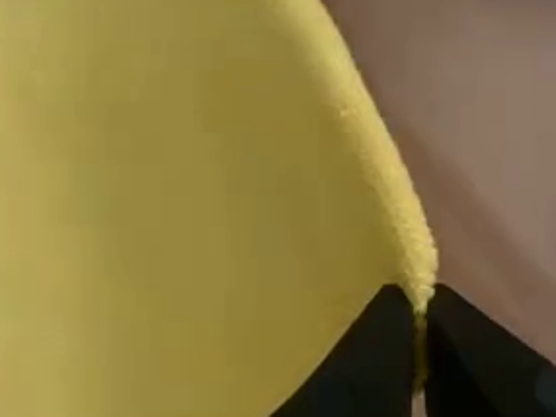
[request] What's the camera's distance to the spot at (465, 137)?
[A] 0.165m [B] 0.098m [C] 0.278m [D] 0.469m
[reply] A
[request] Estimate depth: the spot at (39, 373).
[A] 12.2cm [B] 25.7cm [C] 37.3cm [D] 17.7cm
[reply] D
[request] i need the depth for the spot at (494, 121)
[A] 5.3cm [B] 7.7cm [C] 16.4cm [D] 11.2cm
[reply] C
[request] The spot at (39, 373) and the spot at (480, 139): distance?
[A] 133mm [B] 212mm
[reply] A
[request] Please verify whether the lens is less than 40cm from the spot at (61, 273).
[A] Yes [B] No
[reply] A
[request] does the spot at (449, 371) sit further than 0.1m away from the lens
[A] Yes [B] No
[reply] B
